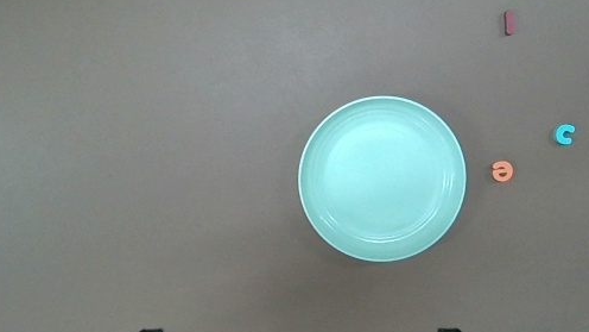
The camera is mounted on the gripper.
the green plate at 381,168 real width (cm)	20
